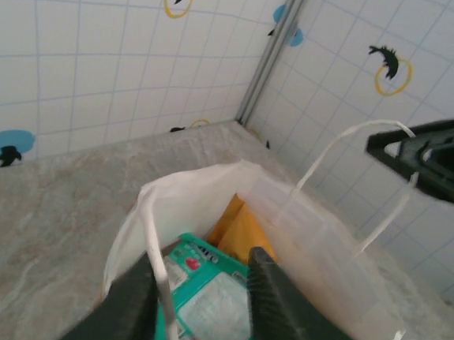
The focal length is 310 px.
### can u tell if the teal packet at pixel 213,282 is left or right of gripper
Use a full sentence.
Horizontally, the teal packet at pixel 213,282 is offset from the gripper to the right.

### How far forward of the tool tip is the teal packet at pixel 213,282, along the tool axis in centimeters? Use a full sentence.
In the pointing direction, the distance still to close between the jaws and the teal packet at pixel 213,282 is 13.0 centimeters.

### Where is the teal packet at pixel 213,282 vertically relative to where my hand is pointing, in the wrist camera image in centimeters? Use a full sentence.
Looking through the wrist camera, the vertical separation between the gripper's forward line and the teal packet at pixel 213,282 is 16.0 centimeters down.

